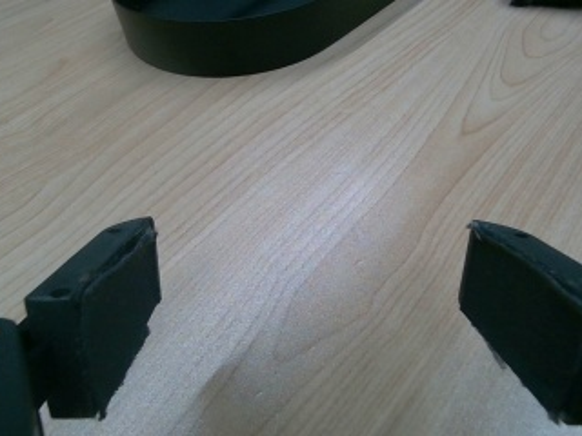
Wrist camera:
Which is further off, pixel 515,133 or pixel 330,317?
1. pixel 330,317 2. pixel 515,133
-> 2
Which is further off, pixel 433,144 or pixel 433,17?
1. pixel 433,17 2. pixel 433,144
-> 1
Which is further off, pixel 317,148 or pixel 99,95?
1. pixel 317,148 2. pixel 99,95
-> 2
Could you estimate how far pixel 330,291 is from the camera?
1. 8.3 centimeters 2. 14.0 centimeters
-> 2
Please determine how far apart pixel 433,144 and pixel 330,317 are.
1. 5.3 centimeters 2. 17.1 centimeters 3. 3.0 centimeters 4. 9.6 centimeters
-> 4
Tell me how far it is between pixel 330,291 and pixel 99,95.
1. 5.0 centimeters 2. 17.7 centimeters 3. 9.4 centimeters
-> 2
